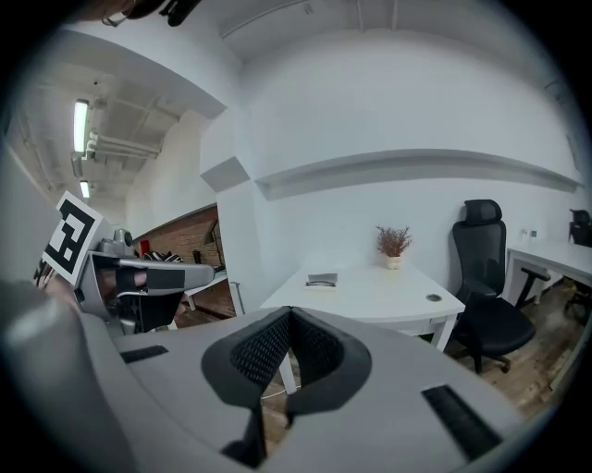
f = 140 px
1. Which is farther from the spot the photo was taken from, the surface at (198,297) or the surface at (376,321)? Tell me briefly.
That's the surface at (198,297).
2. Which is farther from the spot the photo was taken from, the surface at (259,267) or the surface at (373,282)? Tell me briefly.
That's the surface at (259,267).
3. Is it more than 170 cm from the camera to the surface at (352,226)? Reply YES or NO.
NO
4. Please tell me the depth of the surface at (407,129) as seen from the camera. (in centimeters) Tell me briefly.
Roughly 59.3 cm.
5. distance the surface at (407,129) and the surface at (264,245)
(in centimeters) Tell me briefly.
Roughly 126.5 cm in a straight line.
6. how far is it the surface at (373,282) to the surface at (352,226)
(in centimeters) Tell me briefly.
Estimated: 42.2 cm.
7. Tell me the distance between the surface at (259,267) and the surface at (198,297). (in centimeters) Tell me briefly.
Straight line: 149.2 cm.
